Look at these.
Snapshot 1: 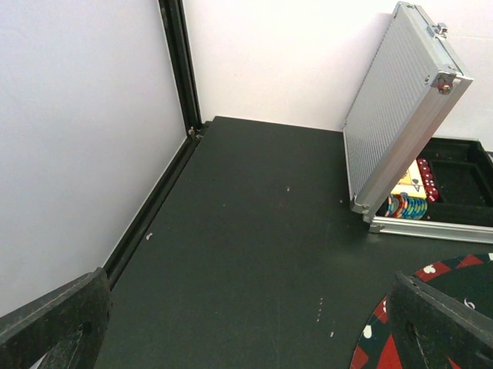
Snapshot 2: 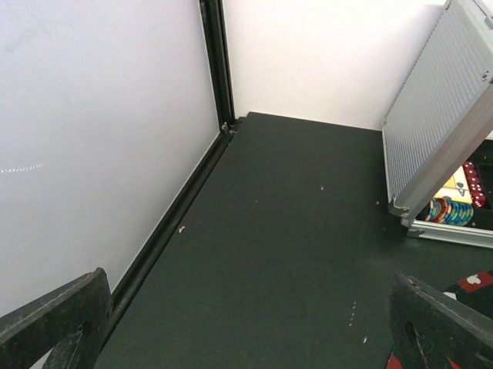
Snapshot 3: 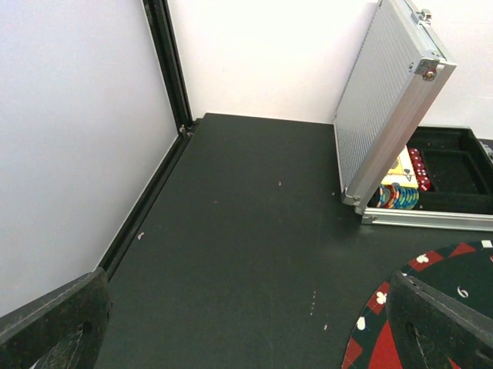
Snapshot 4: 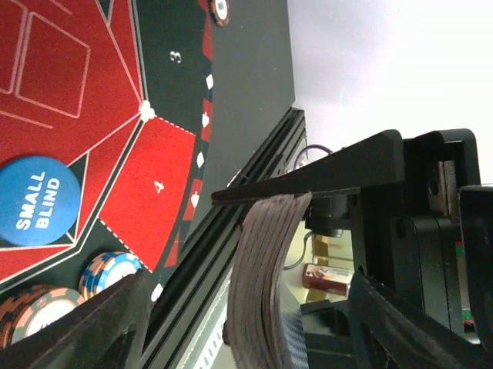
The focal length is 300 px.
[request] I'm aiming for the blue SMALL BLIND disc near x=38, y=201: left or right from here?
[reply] Left, judging by the image.
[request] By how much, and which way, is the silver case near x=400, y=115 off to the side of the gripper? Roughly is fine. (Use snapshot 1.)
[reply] Close to 16 centimetres to the right.
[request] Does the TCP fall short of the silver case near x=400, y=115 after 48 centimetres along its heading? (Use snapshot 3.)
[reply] No
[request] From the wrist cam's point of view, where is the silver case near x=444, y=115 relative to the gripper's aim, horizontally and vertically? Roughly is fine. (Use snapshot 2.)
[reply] Adjust 20 centimetres to the right and 0 centimetres up.
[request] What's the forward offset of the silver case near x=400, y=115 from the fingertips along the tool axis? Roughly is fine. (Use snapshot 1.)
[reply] That'd be 25 centimetres.
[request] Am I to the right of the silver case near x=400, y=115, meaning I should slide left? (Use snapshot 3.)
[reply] No
